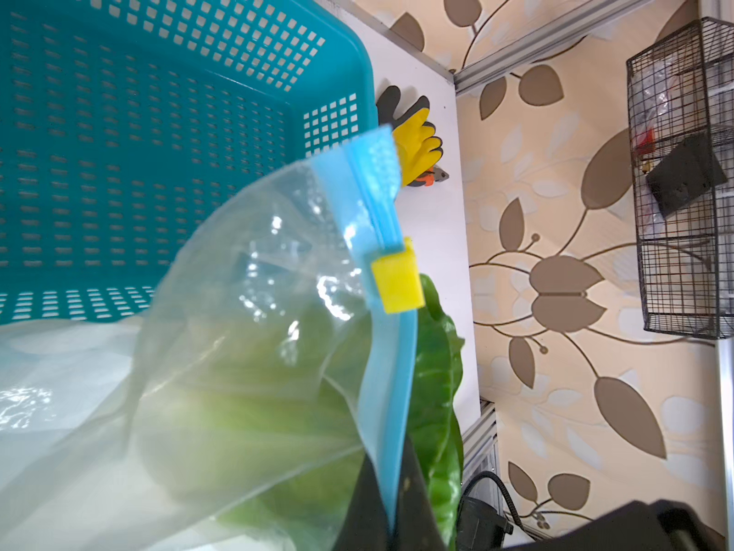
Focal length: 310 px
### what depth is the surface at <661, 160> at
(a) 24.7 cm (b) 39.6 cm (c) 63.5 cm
(b)

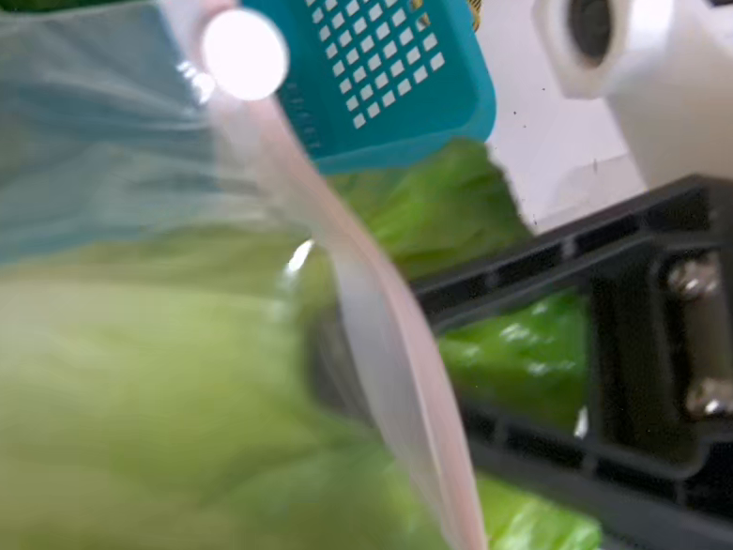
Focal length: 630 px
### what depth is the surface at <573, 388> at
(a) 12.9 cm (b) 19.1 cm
(a)

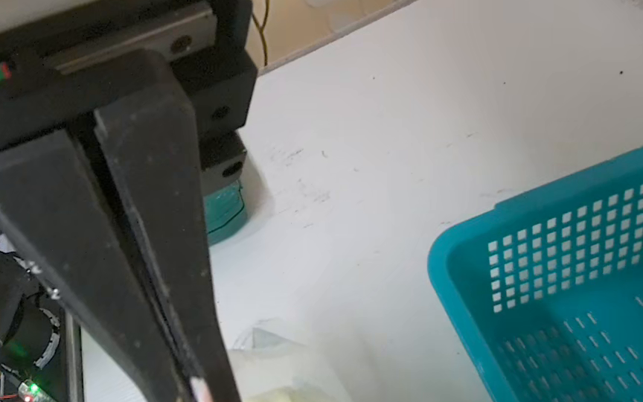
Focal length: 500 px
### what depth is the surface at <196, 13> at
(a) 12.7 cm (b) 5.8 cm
(a)

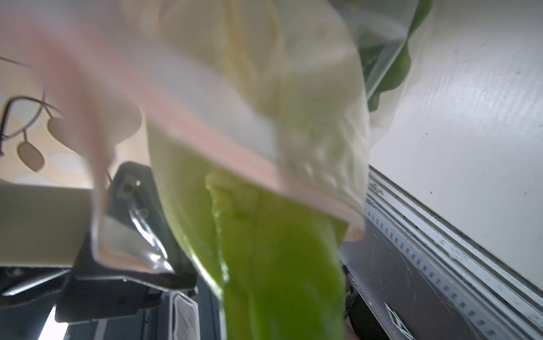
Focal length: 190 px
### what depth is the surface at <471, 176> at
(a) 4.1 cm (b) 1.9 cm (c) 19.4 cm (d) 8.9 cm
(c)

